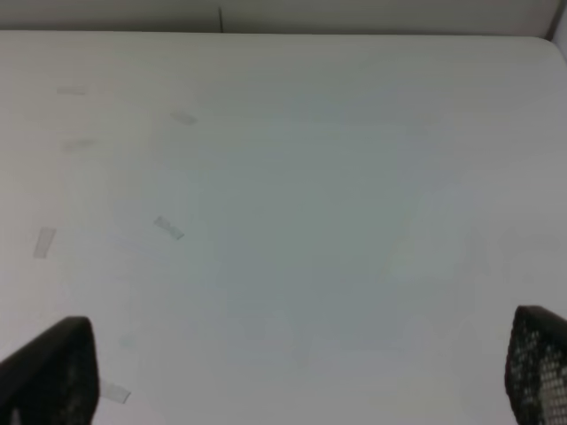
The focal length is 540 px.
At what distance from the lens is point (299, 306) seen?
16.97 inches

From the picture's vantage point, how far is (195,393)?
1.263ft

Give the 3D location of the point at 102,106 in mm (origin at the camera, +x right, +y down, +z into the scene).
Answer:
(-196, -114, 581)

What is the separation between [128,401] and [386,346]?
192 millimetres

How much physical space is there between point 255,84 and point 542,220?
330 mm

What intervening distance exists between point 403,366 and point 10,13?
62.6cm

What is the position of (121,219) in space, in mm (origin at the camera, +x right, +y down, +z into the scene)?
(-146, 6, 484)

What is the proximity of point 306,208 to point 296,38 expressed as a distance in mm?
275

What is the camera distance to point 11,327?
0.41m

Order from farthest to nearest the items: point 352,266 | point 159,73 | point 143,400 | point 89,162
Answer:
point 159,73 > point 89,162 > point 352,266 > point 143,400

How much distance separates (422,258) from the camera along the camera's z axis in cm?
46.5

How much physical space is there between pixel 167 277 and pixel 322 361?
0.14 meters

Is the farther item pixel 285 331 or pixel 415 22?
pixel 415 22

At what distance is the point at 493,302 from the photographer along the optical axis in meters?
0.44

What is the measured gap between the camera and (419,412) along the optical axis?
0.38 m

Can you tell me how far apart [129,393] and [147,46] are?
42.8 centimetres

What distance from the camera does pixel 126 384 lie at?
38.8 cm

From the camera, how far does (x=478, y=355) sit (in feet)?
1.34

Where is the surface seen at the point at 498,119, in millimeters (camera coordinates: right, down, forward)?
(228, -101, 584)

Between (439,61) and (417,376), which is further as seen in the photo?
(439,61)

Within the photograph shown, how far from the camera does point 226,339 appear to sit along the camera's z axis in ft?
1.35

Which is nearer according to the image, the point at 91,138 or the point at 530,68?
the point at 91,138

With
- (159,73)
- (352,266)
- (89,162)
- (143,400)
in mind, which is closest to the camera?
(143,400)
